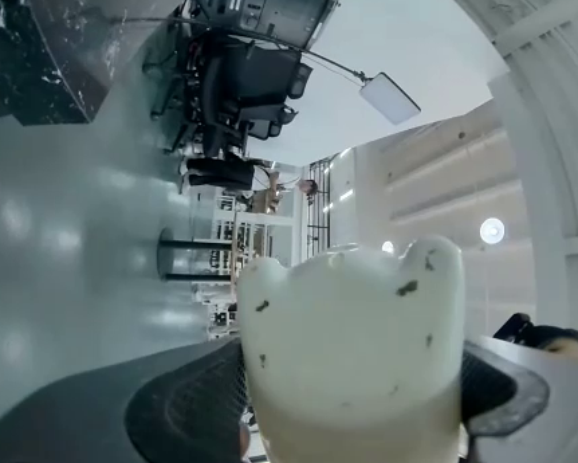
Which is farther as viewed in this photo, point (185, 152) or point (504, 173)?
point (504, 173)

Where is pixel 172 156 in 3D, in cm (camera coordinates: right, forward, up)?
(-122.2, 200.9, 75.5)

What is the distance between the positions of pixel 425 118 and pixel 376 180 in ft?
16.27

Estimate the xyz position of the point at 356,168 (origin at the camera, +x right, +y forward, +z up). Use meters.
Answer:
(2.525, 7.416, 2.512)

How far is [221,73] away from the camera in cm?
137.9

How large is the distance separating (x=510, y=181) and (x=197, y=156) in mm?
6463

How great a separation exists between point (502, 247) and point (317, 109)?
4.99 meters

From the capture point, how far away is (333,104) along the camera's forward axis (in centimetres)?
249.3

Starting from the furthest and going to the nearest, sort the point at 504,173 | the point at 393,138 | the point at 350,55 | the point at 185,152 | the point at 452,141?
the point at 393,138, the point at 452,141, the point at 504,173, the point at 185,152, the point at 350,55

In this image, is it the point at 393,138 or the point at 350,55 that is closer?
the point at 350,55

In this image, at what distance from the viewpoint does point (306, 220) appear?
628.1 centimetres

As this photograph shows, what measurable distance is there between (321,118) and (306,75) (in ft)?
4.49

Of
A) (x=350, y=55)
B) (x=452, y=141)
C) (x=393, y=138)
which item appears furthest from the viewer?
(x=393, y=138)

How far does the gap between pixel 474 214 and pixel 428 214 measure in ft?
5.05

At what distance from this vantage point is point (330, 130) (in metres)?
3.19

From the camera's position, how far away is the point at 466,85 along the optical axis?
1.56m

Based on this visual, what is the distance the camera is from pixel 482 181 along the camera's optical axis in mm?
3579

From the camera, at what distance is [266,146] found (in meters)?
3.84

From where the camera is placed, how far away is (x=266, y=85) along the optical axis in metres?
1.59

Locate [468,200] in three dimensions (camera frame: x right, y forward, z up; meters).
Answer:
(4.676, 3.963, 0.900)

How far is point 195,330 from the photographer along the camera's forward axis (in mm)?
3556

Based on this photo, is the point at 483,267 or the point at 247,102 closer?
the point at 247,102

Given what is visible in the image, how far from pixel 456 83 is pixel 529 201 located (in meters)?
1.94
